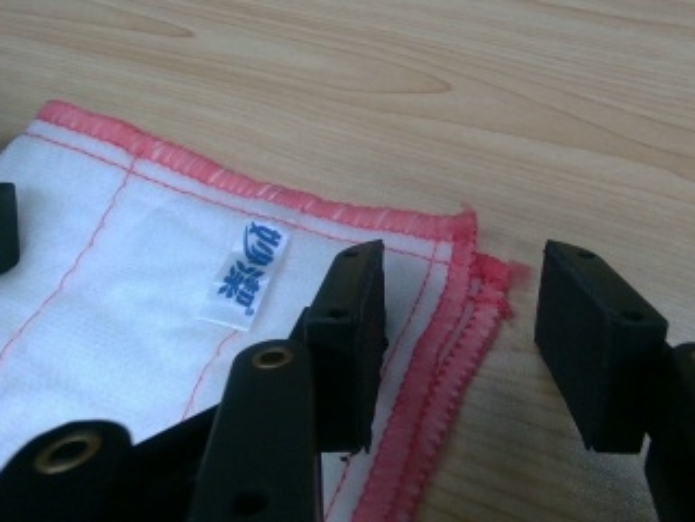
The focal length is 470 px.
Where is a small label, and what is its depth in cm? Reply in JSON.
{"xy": [246, 275], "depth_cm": 11.9}
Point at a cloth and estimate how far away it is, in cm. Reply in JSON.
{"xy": [85, 342], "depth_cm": 11.5}
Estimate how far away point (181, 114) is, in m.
0.152
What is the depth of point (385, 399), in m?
0.105
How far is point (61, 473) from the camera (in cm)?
5.1
